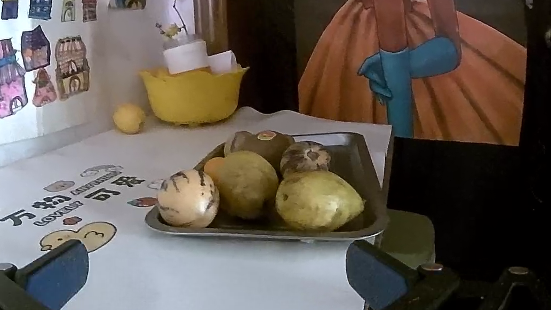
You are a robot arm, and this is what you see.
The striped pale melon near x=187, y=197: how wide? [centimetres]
Roughly 5.1 cm.
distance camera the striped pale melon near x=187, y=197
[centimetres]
That's 32.0 cm.
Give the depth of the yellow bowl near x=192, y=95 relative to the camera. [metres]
It's roughly 0.698 m from the lens.
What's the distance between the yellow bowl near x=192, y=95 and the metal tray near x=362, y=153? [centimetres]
Close to 34.0 cm.
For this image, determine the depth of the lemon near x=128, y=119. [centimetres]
The camera is 69.5 cm from the lemon near x=128, y=119.
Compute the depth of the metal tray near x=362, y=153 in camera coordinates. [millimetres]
The depth is 454 mm.
